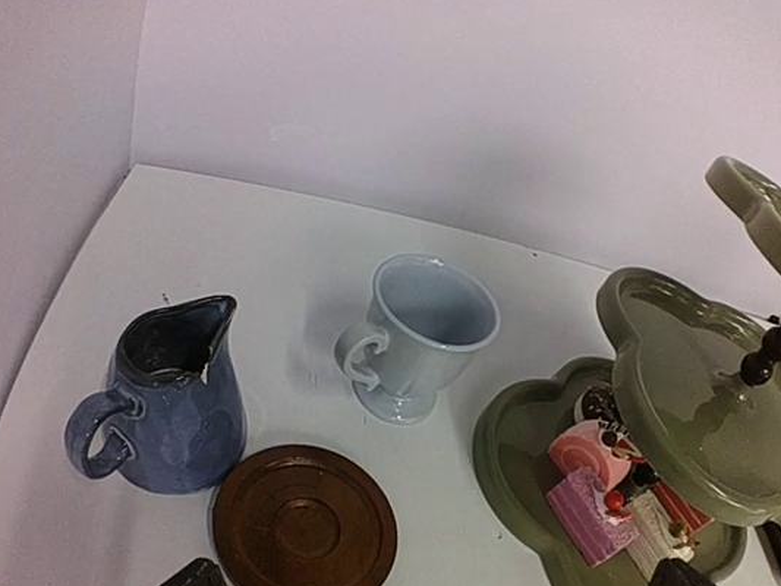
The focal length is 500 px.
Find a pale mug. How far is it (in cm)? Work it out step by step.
Pixel: (431, 317)
Endpoints: (356, 396), (462, 272)
Size in the image = √((462 - 356)² + (396 - 272)²) = 163 px
Physical size ≈ 11.6 cm
Depth = focal length × physical size / size in the image = 500 × 11.6 / 163 = 35.6 cm
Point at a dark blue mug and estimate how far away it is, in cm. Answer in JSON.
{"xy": [170, 408], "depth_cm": 22.1}
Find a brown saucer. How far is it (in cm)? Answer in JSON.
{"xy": [304, 528], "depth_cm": 26.9}
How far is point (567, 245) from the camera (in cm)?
63.5
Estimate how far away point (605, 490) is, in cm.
33.6
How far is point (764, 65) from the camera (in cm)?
45.8
